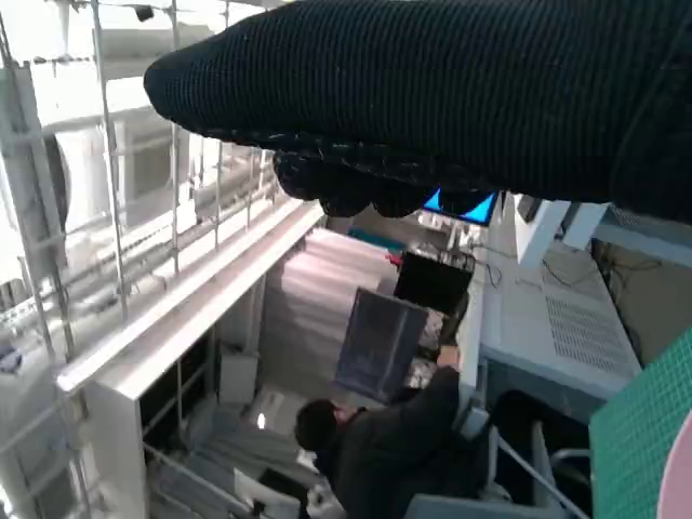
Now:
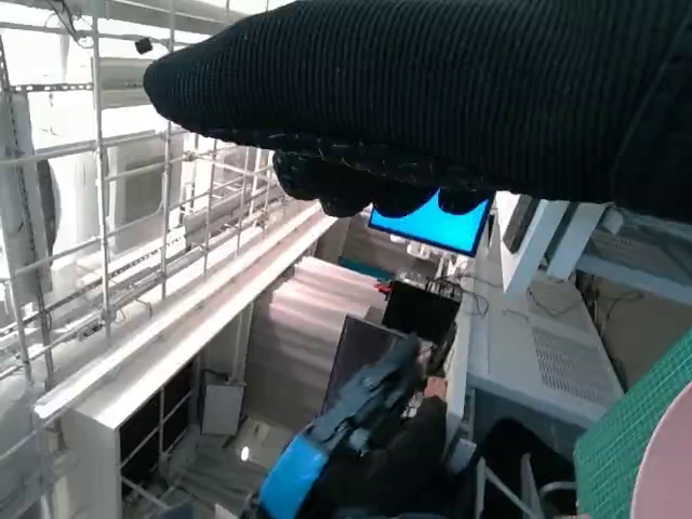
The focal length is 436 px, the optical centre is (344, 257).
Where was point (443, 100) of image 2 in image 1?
on the gripper
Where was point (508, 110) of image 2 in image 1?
on the gripper
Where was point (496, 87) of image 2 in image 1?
on the gripper
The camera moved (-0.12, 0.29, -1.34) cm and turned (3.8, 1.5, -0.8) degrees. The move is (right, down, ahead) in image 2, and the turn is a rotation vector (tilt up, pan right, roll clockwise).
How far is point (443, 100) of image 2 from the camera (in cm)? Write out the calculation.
Match in image 1: it moves with the camera, so can't triangulate
Estimated depth: about 6.6 cm
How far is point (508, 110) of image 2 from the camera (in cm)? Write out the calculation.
Match in image 1: it moves with the camera, so can't triangulate
Estimated depth: about 6.3 cm
